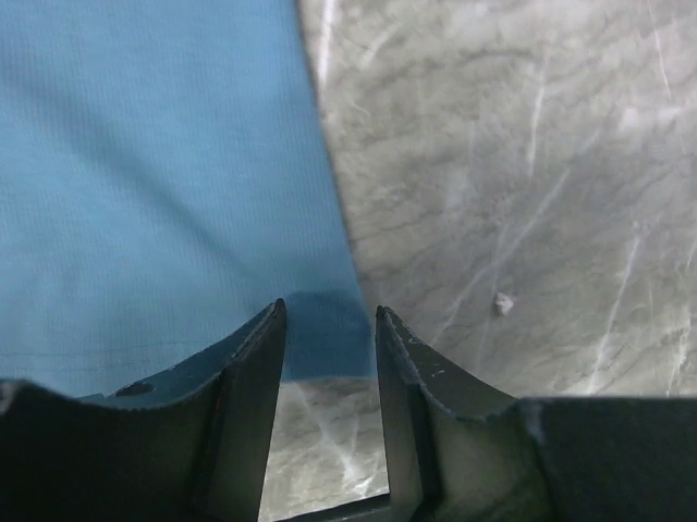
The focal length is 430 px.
### I want to know how far the point at (457, 179) is from the camera.
(A) 13.2in (B) 4.0in (C) 8.9in (D) 6.0in
D

### What's the distance to the point at (380, 98) from the camera position?
(A) 5.7in (B) 3.0in (C) 10.8in
A

### Judging from the image, how far is the point at (74, 380) from the point at (457, 179)?
(A) 29.6in (B) 13.7in (C) 2.9in (D) 6.4in
D

### How far is the point at (92, 165) from where the picture was taken?
(A) 24.8in (B) 5.6in (C) 11.8in
B

### Could you work out the distance between the point at (187, 212) and the point at (92, 165)?
(A) 2.9in (B) 6.2in (C) 1.4in
C

